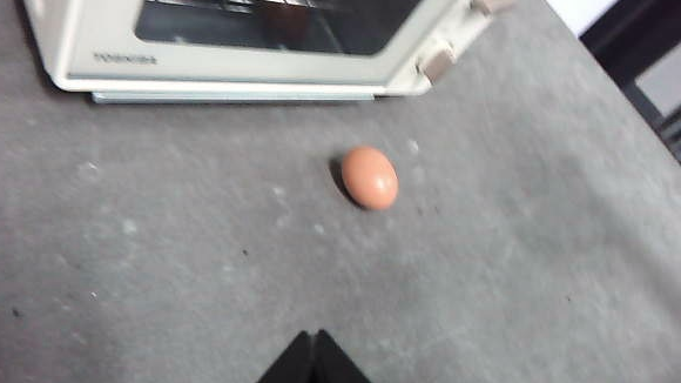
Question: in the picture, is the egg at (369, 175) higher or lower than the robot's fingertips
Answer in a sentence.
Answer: The egg at (369, 175) is higher in the picture.

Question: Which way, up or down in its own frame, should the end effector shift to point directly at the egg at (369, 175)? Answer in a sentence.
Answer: You'd move down.

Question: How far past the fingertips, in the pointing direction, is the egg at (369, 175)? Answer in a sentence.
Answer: I'd say 32.7cm.

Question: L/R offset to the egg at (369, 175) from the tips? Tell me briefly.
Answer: Something like 4.5cm right.

